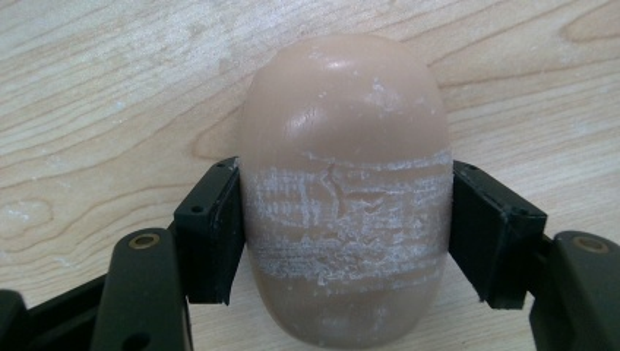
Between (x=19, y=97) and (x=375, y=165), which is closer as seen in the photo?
(x=375, y=165)

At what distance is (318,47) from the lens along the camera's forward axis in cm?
7.2

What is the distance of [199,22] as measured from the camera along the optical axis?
0.093m

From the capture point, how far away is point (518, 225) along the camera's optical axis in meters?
0.064

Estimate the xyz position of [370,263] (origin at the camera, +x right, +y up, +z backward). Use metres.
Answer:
(0.014, -0.020, -0.072)

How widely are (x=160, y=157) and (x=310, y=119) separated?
6.0cm

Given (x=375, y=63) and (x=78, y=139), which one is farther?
(x=78, y=139)

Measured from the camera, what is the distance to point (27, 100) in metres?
0.099

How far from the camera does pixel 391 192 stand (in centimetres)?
6.9

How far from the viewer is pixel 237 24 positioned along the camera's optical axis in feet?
0.304

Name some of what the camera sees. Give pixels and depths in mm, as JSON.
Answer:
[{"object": "soap bar", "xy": [344, 190], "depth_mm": 68}]

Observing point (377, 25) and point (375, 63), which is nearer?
point (375, 63)

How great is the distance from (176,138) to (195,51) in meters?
0.027

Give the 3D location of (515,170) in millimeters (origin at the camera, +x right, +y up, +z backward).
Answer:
(66, 2, -102)

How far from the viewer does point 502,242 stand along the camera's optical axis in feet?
0.215

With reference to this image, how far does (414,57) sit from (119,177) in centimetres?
9.7

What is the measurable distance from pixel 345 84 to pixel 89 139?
3.39 inches

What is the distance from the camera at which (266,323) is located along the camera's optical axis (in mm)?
117
